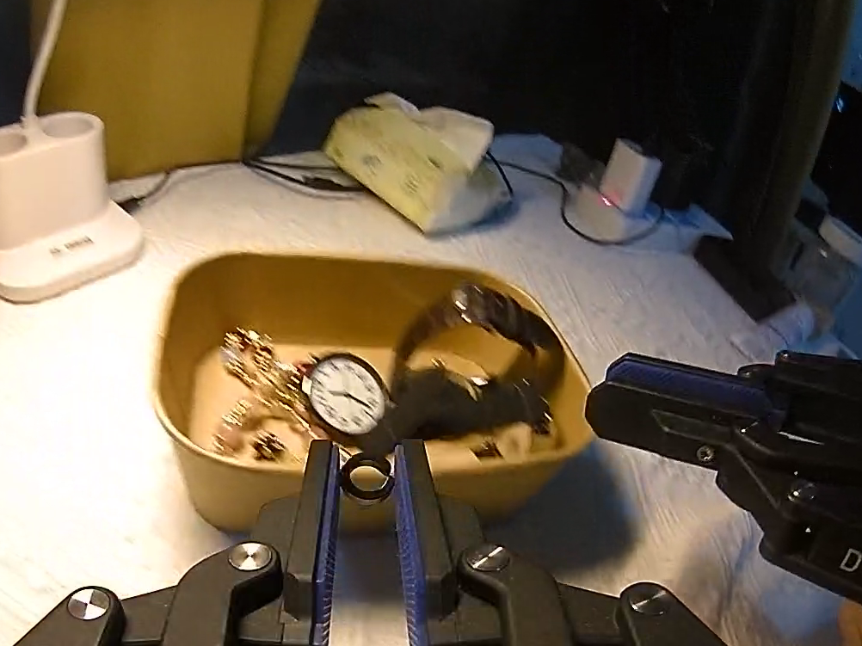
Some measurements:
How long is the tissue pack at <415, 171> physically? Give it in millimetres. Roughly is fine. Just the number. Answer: 137
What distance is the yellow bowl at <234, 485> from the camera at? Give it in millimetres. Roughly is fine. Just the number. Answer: 151
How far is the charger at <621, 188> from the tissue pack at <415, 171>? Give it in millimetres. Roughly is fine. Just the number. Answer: 217
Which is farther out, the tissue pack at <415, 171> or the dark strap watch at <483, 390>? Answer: tissue pack
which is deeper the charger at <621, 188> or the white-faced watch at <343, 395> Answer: charger
